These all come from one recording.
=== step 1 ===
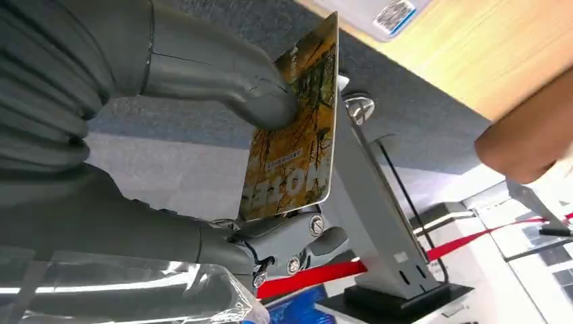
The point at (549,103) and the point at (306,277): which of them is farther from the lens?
Between the point at (549,103) and the point at (306,277), the object deeper in the scene is the point at (306,277).
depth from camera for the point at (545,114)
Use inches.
Along the camera's viewing axis, the point at (545,114) is 17.6 inches out.
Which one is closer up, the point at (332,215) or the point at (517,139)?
Of the point at (332,215) and the point at (517,139), the camera is closer to the point at (517,139).
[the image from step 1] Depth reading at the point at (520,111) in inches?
The distance between the lens and the point at (520,111) is 18.6 inches.
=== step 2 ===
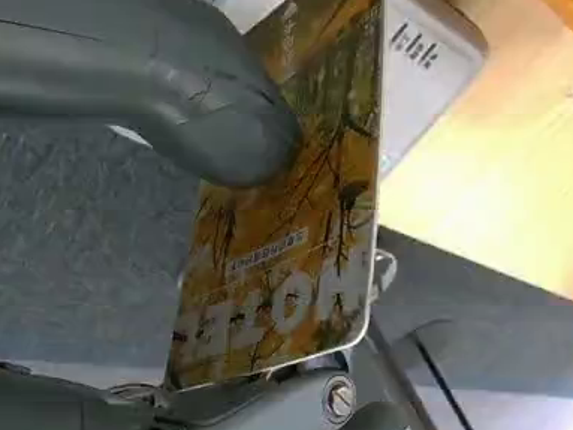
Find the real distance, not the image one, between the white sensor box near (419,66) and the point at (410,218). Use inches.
The direct distance between the white sensor box near (419,66) and the point at (410,218) works out to 5.0 inches.
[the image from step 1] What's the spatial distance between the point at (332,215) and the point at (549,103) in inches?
distance from the point at (332,215) to the point at (549,103) is roughly 31.2 inches
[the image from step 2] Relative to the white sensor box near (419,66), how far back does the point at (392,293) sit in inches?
Behind the white sensor box near (419,66), at a greater camera distance, sits the point at (392,293), by 66.9 inches.
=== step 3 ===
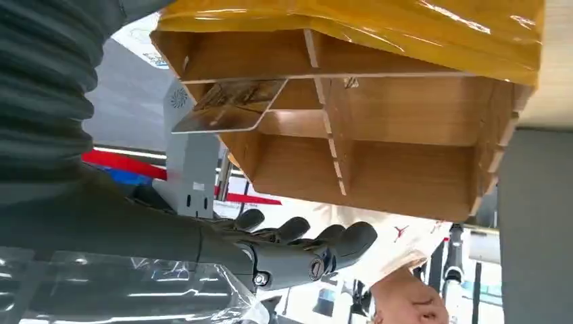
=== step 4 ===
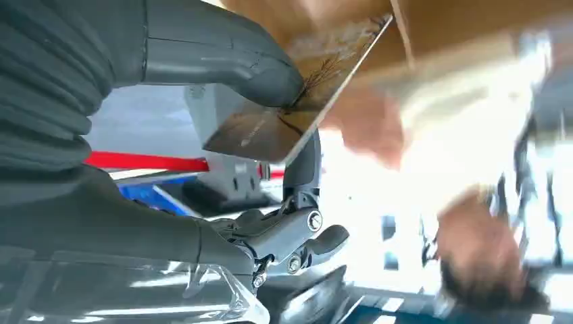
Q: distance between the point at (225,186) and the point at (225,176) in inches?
The point at (225,186) and the point at (225,176) are 1.7 inches apart.
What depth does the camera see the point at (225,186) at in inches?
The depth of the point at (225,186) is 44.4 inches.
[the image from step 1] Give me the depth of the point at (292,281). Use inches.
The camera is separated from the point at (292,281) by 33.0 inches.
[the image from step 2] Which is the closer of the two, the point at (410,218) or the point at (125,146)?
Looking at the point at (410,218) and the point at (125,146), what sits nearer the lens is the point at (410,218).
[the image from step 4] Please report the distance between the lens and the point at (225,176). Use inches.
The point at (225,176) lies at roughly 44.8 inches from the camera.
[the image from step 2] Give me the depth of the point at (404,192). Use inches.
The point at (404,192) sits 13.3 inches from the camera.
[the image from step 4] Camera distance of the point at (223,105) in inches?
The camera sees the point at (223,105) at a depth of 45.9 inches.
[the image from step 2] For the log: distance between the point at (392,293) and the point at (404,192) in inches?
Going straight from the point at (392,293) to the point at (404,192) covers 64.6 inches.
